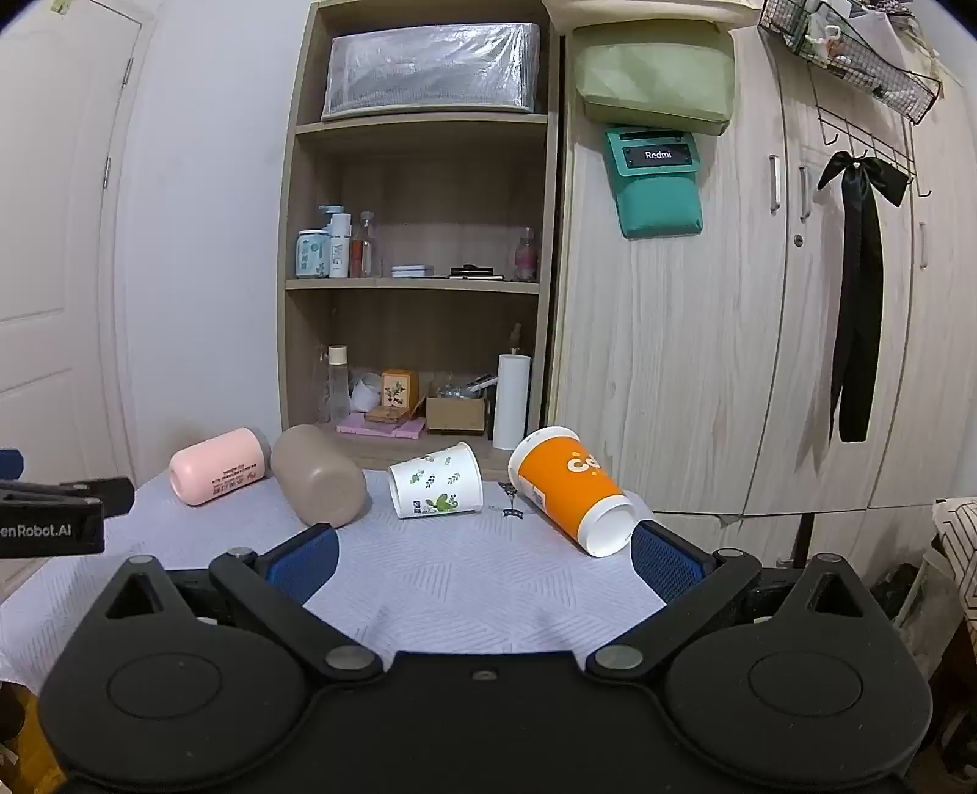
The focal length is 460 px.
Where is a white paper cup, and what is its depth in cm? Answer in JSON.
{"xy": [439, 484], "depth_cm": 42.3}
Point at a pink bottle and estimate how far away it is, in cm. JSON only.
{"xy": [208, 469], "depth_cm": 40.4}
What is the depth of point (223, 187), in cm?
102.8
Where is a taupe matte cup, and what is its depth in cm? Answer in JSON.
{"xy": [323, 486], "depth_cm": 38.2}
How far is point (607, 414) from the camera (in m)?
0.704
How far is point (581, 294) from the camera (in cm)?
65.5
